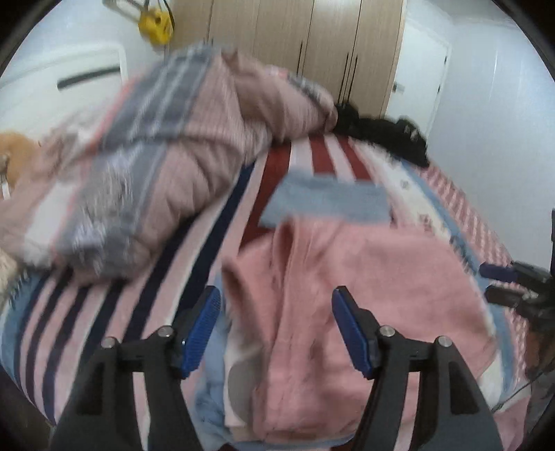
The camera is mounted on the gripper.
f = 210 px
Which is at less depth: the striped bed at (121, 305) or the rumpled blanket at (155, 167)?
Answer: The striped bed, I think.
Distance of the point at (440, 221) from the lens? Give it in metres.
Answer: Estimated at 0.509 metres.
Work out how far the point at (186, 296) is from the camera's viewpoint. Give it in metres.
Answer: It's about 0.276 metres away.
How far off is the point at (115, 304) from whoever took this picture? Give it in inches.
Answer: Roughly 9.4 inches.
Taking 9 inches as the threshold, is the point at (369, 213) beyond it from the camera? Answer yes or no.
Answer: yes
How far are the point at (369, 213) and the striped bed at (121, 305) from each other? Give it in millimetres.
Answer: About 498 millimetres apart.
